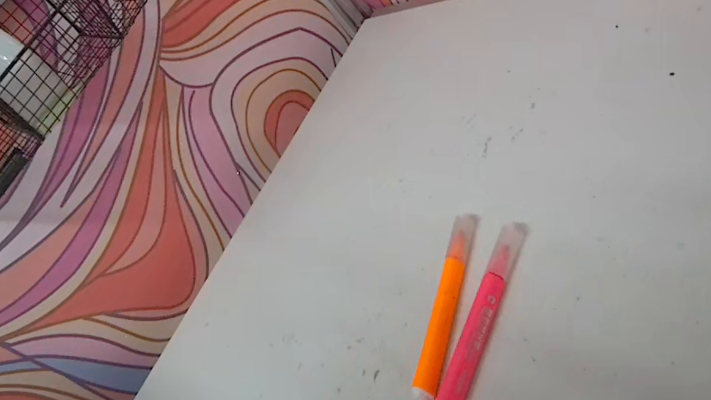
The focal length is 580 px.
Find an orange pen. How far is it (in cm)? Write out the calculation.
Pixel: (430, 370)
Endpoints: (422, 397), (469, 214)
Size in the image = sqrt((469 - 422)**2 + (397 - 214)**2) = 189 px
Real size ~ 13.8 cm
Distance = focal length * real size / size in the image = 580 * 13.8 / 189 = 42.3 cm
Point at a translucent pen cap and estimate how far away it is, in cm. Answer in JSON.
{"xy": [510, 241], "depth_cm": 42.0}
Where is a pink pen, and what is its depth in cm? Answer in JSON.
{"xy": [481, 320], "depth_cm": 39.3}
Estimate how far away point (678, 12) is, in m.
0.456
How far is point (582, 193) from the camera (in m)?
0.413
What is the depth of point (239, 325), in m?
0.593
